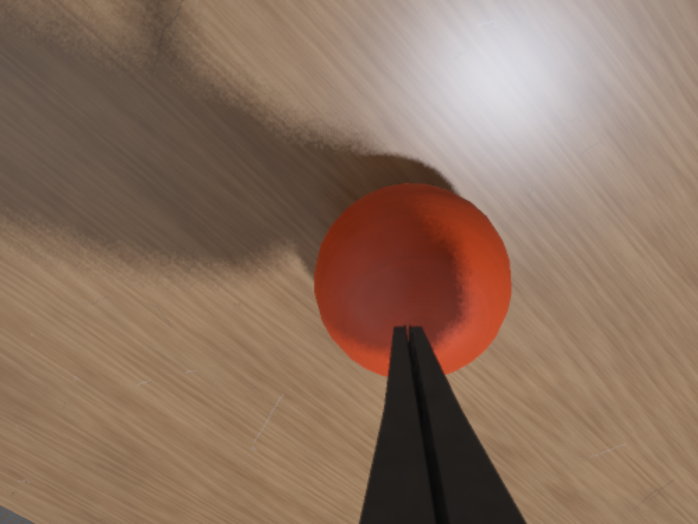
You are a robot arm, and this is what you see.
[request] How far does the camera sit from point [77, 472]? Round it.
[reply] About 29cm
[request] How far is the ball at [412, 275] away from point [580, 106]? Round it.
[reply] About 10cm
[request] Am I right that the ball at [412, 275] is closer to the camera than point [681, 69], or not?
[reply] Yep
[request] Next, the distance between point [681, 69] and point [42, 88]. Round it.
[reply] About 25cm
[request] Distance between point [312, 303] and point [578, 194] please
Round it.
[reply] About 13cm
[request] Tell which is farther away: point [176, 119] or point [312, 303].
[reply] Point [312, 303]
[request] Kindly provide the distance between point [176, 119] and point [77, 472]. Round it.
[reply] About 22cm
